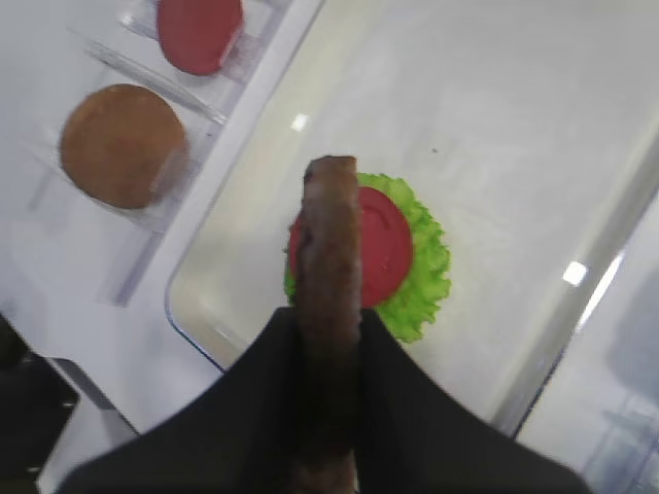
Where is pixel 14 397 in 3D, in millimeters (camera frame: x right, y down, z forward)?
(-269, 141, 429)

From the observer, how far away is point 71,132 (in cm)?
34.9

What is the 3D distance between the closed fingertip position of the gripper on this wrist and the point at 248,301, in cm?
26.4

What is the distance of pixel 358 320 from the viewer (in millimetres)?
106

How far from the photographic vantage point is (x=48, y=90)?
0.54 metres

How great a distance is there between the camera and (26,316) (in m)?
0.49

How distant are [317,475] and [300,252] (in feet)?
0.15

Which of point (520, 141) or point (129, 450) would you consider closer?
point (129, 450)

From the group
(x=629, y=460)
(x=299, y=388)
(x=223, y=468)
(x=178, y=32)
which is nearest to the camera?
(x=223, y=468)

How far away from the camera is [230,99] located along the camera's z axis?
427mm

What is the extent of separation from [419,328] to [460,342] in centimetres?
2.9

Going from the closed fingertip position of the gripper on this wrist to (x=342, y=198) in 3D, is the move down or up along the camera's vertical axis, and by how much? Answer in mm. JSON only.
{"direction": "up", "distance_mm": 32}

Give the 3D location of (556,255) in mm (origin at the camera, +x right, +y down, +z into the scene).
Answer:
(129, 14, 291)

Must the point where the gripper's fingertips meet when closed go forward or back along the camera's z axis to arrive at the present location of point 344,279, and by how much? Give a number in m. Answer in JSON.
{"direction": "back", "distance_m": 0.020}

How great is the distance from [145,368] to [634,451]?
341mm

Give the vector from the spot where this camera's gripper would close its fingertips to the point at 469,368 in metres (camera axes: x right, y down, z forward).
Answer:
(0.081, 0.056, 0.177)

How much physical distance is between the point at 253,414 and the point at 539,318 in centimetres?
25.3

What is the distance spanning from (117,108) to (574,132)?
12.01 inches

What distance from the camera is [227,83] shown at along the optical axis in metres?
0.43

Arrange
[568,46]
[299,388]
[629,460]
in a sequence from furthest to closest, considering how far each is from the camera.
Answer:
[568,46], [629,460], [299,388]

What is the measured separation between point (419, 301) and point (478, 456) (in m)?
0.24

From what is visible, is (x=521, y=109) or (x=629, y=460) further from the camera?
(x=521, y=109)

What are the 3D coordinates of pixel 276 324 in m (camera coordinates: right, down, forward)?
(-0.012, 0.020, 0.105)

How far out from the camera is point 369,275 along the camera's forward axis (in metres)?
0.31

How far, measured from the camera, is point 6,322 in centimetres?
50.1

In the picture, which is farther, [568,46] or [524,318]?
[568,46]

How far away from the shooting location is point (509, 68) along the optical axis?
32.6 centimetres
